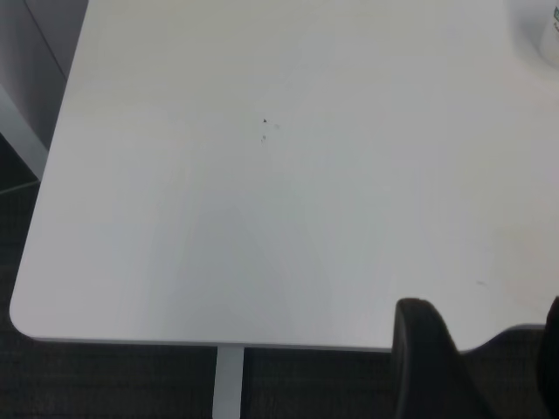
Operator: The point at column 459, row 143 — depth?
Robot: 21.9 in
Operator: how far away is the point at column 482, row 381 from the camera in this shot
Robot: 47.7 in
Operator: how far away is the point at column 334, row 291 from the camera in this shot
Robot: 19.2 in
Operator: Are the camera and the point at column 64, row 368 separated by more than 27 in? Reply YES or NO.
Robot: YES
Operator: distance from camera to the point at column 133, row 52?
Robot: 24.4 in
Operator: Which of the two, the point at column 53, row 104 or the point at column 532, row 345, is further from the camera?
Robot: the point at column 532, row 345
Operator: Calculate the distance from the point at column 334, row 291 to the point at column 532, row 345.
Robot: 37.3 in
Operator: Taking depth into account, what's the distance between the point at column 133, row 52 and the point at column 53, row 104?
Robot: 5.5 in
